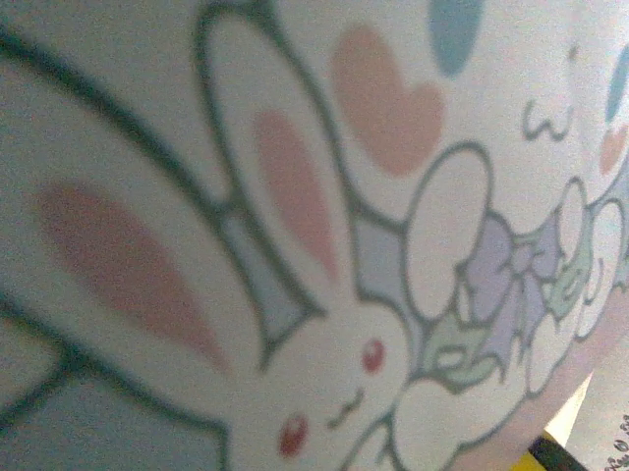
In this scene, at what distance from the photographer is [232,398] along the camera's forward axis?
27mm

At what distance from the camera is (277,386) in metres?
0.029

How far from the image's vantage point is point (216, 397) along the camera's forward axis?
0.026 metres

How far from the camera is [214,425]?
0.087 feet

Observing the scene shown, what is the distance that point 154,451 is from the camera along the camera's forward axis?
25mm

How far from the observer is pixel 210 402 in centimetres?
2.6

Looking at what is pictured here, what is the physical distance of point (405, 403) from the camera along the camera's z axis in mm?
37

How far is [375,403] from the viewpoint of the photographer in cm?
3.4

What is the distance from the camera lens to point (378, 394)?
0.034 metres
